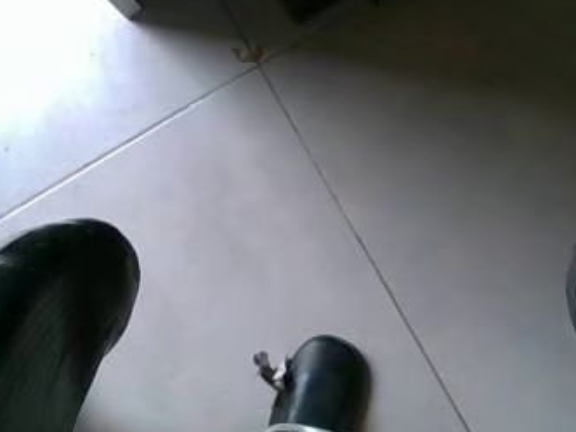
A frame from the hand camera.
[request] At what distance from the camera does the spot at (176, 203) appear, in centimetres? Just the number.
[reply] 68
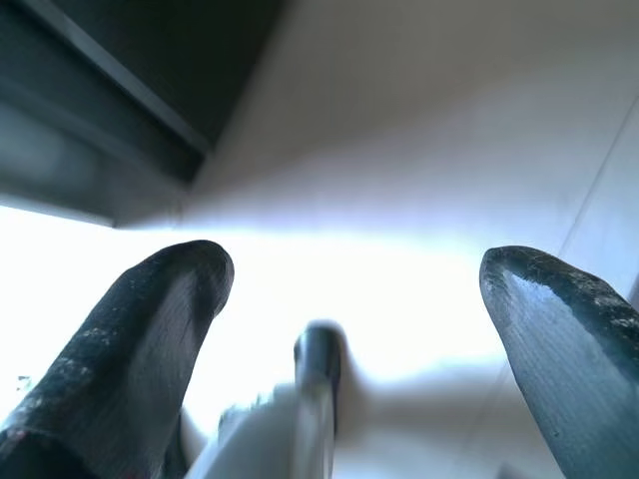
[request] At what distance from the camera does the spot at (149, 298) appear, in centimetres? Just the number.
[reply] 7
